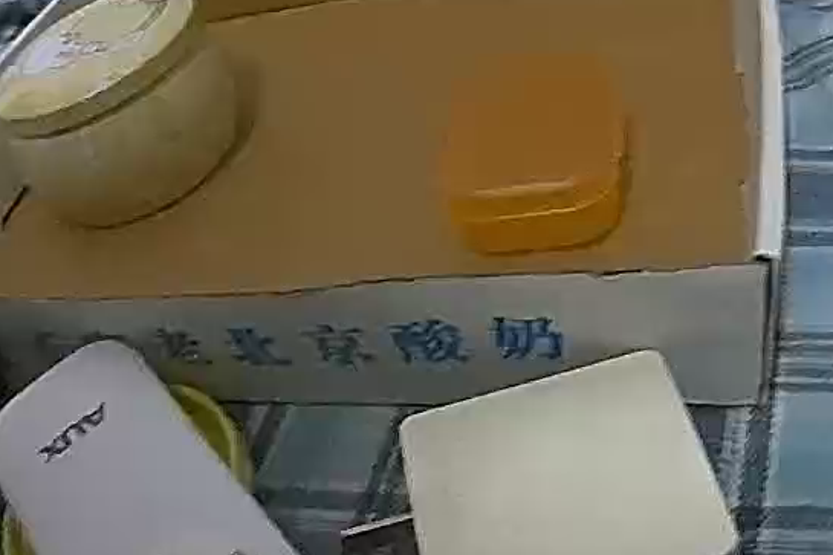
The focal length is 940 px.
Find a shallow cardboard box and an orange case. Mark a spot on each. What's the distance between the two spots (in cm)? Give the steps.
Shallow cardboard box: at (369, 329), depth ~ 17.3 cm
Orange case: at (535, 170), depth ~ 21.0 cm
Difference in the image plane ~ 4.8 cm
Depth difference = 21.0 - 17.3 = 3.7 cm
Distance = sqrt(difference in the image plane**2 + depth difference**2) = sqrt(4.8**2 + 3.7**2) = 6.1 cm
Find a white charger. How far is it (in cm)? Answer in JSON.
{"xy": [566, 503], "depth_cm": 14.8}
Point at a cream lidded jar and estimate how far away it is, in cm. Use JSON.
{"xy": [119, 126], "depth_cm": 23.6}
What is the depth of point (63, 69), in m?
0.23
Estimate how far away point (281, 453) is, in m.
0.19
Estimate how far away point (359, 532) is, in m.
0.18
